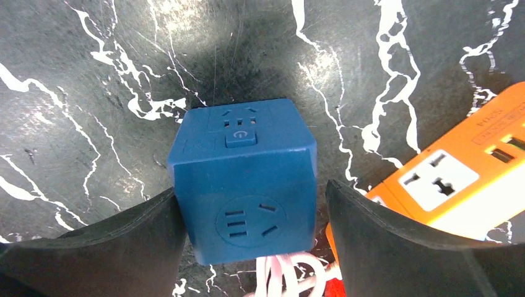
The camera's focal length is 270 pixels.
If the image is cropped to the columns between its left edge and the blue cube located at (244, 185)'s center, is the orange block located at (458, 179)'s center inside the crop? -> no
Does a push to the right in the image carry the blue cube located at (244, 185) toward or away from the orange block located at (458, 179)? -> toward
